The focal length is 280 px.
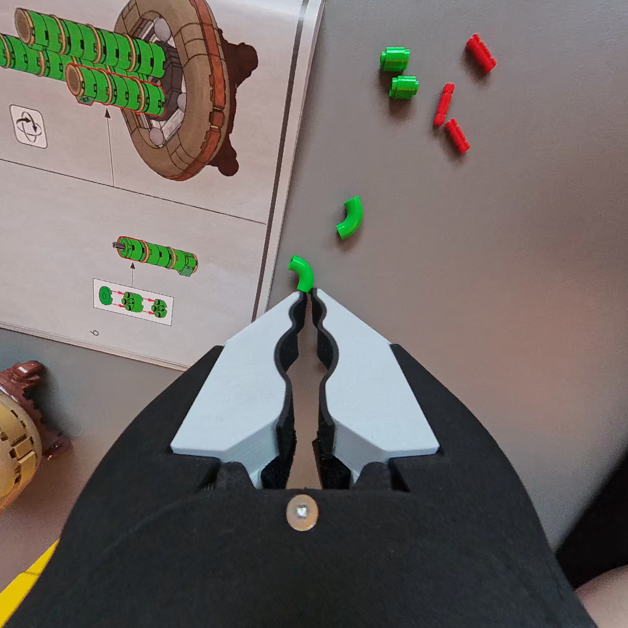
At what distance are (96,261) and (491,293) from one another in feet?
0.734

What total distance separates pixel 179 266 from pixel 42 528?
26.4cm

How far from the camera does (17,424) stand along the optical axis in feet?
0.496

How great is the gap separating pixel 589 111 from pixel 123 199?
0.228 metres

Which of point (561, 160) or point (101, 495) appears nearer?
point (101, 495)

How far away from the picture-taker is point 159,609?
0.039 metres

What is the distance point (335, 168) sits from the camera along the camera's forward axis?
0.462ft

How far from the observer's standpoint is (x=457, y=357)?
167mm

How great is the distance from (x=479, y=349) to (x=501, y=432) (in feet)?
0.205

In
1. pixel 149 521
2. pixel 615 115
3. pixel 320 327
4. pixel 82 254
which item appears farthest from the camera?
pixel 82 254

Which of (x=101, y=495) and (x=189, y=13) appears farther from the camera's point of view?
(x=189, y=13)

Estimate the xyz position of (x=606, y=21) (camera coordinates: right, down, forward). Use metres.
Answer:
(0.122, -0.122, 0.119)

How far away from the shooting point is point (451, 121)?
12.9cm

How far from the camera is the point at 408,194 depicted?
143mm

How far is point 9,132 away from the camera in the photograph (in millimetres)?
140

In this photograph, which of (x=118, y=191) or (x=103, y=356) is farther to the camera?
(x=103, y=356)

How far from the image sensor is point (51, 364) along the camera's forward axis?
0.597 ft

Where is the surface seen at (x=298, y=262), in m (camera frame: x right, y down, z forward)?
(-0.008, -0.028, 0.149)

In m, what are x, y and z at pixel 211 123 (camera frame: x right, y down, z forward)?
(-0.048, -0.090, 0.132)

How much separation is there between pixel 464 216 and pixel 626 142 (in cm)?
7.4

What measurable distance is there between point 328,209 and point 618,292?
6.33 inches

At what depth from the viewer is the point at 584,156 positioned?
13.4cm

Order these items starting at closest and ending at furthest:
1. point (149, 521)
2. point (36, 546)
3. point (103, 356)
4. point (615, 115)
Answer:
point (149, 521) → point (615, 115) → point (103, 356) → point (36, 546)
